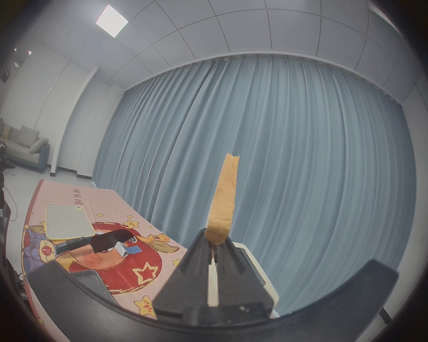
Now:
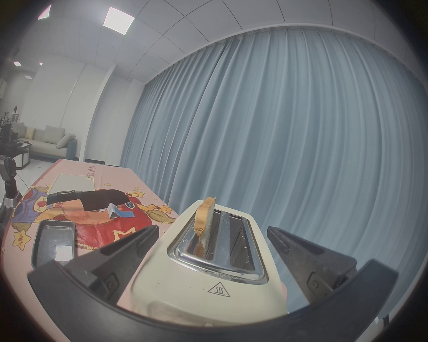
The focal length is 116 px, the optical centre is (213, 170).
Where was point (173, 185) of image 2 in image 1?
[156, 204]
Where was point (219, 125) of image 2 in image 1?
[203, 148]
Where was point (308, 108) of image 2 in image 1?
[284, 140]
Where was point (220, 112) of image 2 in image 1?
[203, 135]
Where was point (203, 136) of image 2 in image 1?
[187, 158]
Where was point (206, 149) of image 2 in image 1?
[189, 170]
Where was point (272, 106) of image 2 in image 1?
[252, 135]
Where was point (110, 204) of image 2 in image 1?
[118, 242]
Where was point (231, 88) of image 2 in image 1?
[214, 112]
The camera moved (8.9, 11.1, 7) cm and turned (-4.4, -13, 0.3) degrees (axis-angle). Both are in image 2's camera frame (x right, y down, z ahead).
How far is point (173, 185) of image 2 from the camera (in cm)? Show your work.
Match in image 1: (156, 204)
Lens distortion: too large to triangulate
Estimated depth ≈ 117.3 cm
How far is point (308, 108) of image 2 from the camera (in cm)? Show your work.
Match in image 1: (284, 140)
Lens distortion: too large to triangulate
Estimated depth ≈ 56.8 cm
